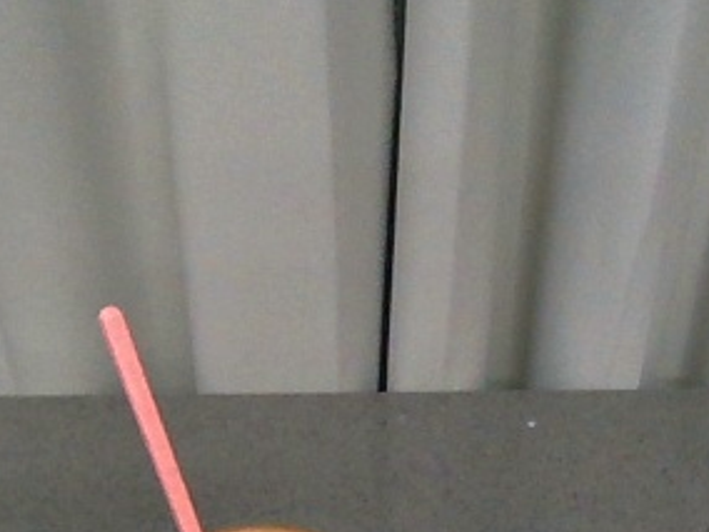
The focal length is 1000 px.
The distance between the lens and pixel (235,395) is 0.652 metres.
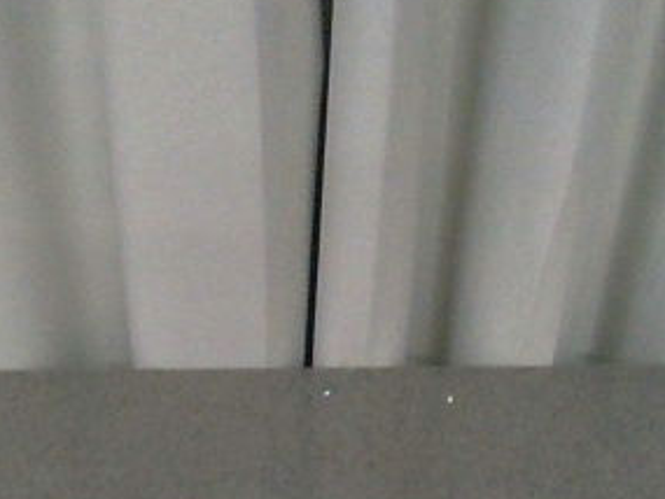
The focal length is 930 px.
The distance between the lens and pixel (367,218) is 0.604 metres.
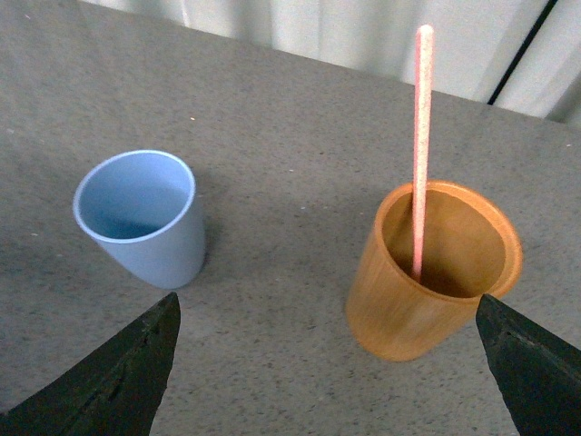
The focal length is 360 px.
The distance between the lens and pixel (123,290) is 0.310 metres.
